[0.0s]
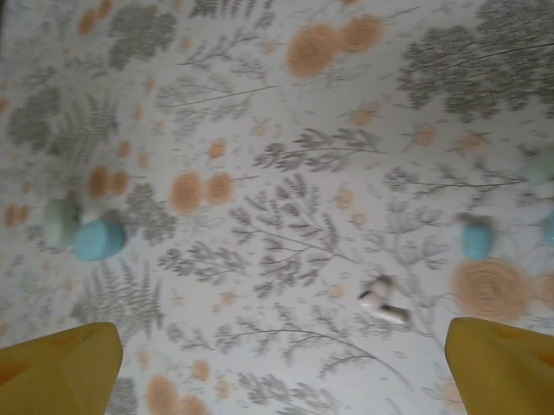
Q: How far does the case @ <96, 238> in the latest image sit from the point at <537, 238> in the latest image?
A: 14.8 in
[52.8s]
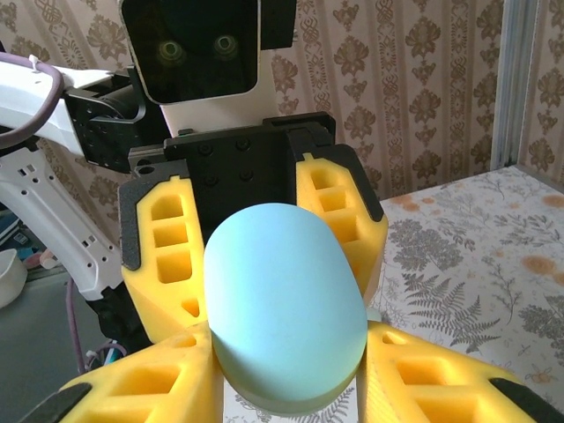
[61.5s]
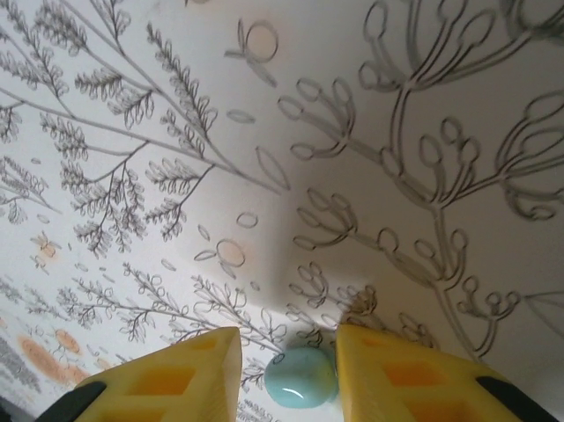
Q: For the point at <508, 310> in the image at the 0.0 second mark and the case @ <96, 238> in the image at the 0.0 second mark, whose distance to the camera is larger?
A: the case @ <96, 238> in the image at the 0.0 second mark
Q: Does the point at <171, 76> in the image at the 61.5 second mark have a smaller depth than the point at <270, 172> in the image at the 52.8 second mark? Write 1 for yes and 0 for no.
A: 1
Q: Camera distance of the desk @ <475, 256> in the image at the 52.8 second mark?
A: 21.4 in
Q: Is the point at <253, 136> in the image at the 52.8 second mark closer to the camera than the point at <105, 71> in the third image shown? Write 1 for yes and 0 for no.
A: 0
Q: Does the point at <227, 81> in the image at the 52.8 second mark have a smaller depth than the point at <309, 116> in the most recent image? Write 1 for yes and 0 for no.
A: 0
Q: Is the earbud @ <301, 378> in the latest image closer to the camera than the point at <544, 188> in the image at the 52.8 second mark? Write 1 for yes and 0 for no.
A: 1
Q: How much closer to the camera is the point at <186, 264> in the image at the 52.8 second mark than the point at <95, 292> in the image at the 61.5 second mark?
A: 1.2 in
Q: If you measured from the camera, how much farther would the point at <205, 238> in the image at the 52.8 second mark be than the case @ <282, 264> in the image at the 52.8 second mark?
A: 2.8 in
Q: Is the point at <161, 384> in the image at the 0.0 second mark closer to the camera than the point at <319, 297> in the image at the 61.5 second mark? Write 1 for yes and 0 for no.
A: 0
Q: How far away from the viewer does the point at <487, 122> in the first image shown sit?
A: 8.3 in
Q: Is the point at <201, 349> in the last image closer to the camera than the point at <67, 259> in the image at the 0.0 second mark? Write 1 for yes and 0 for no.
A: 1
